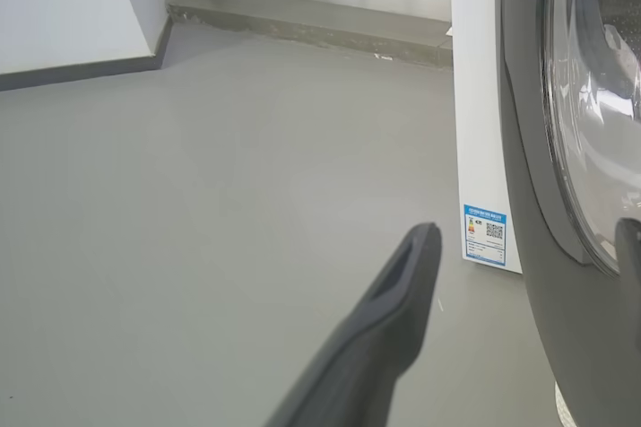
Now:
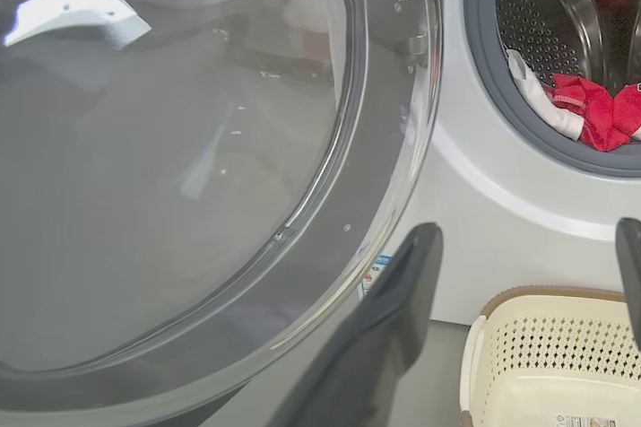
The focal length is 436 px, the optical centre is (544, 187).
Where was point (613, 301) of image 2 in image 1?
out of view
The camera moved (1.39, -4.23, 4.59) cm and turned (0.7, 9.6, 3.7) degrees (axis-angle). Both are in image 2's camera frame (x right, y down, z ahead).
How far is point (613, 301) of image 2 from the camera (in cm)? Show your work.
Match in image 1: out of view, so can't triangulate
Depth ~ 54.9 cm
